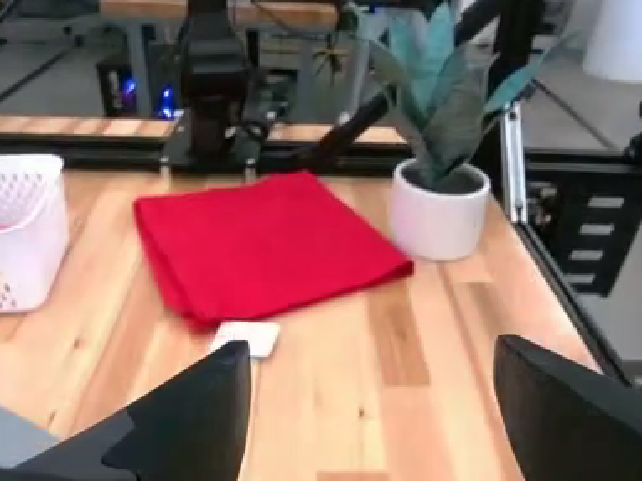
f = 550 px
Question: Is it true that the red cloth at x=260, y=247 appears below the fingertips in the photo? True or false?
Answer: False.

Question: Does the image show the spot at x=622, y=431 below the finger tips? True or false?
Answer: True.

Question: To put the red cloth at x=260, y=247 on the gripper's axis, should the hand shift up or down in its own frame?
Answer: Down.

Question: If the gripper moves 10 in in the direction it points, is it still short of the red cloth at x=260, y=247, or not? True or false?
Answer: True.

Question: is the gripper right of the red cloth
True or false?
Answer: True.

